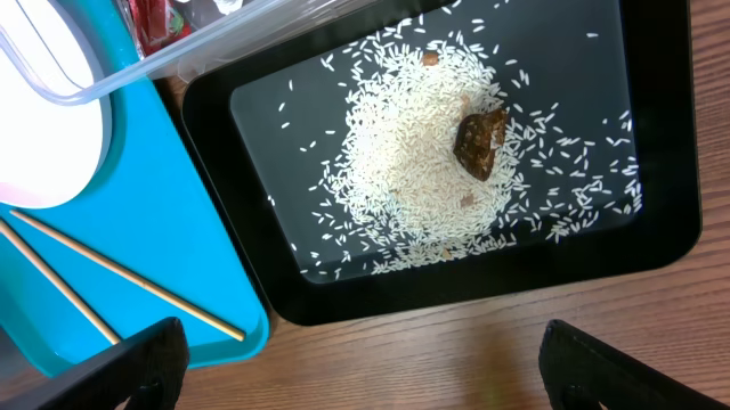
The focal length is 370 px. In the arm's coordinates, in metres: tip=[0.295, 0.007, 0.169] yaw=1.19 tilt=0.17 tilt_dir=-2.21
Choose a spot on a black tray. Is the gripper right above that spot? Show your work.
Black tray: pixel (642, 244)
Going straight down, the gripper lands at: (405, 161)
Gap right in the image ~ 0.154 m
Gap up in the image ~ -0.043 m
Image right, in the arm's axes = (cos(yaw), sin(yaw)) = (cos(1.19), sin(1.19)) = (0.372, 0.928)
Image up, in the arm's axes = (-sin(yaw), cos(yaw)) = (-0.928, 0.372)
Move = gap right * image right + gap up * image up = 0.154 * (0.372, 0.928) + (-0.043) * (-0.928, 0.372) = (0.097, 0.127) m
Target = tip + move = (0.295, 0.007) + (0.097, 0.127) = (0.392, 0.134) m
Distance to move = sqrt(0.097**2 + 0.127**2) = 0.160 m
Lined up (within 0.02 m)? 0.160 >= 0.02, so no
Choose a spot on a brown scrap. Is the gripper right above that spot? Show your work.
Brown scrap: pixel (483, 126)
Going straight down, the gripper lands at: (405, 161)
Gap right in the image ~ 0.045 m
Gap up in the image ~ 0.029 m
Image right, in the arm's axes = (cos(yaw), sin(yaw)) = (cos(1.19), sin(1.19)) = (0.372, 0.928)
Image up, in the arm's axes = (-sin(yaw), cos(yaw)) = (-0.928, 0.372)
Move = gap right * image right + gap up * image up = 0.045 * (0.372, 0.928) + 0.029 * (-0.928, 0.372) = (-0.010, 0.053) m
Target = tip + move = (0.295, 0.007) + (-0.010, 0.053) = (0.285, 0.060) m
Distance to move = sqrt((-0.010)**2 + 0.053**2) = 0.054 m
Lined up (within 0.02 m)? 0.054 >= 0.02, so no
